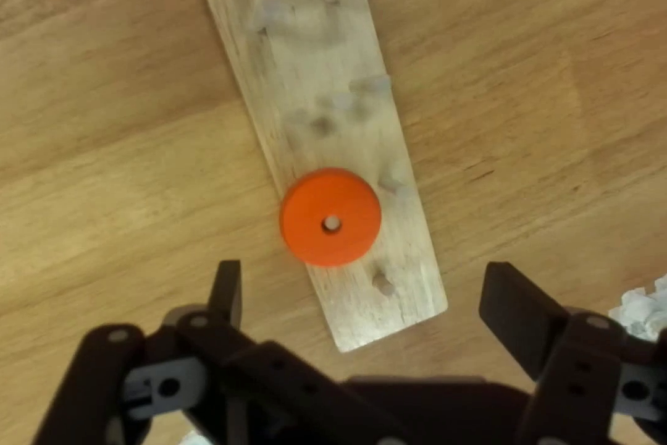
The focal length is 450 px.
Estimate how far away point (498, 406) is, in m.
0.089
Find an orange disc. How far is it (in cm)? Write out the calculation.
Pixel: (330, 212)
Opposite edges: (280, 217), (380, 217)
Apparent size = 380 − 280 = 100 px
Physical size ≈ 3.9 cm
Distance from the camera = focal length × physical size ÷ apparent size = 450 × 3.9 ÷ 100 = 17.6 cm
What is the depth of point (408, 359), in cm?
22.2
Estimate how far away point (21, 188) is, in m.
0.174
